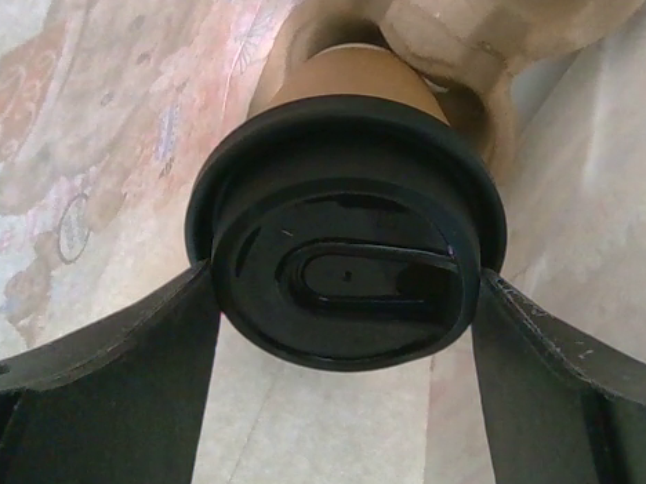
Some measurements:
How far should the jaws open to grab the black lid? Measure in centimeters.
About 7.6 cm, judging by the image.
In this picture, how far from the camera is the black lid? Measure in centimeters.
Looks like 13.1 cm.
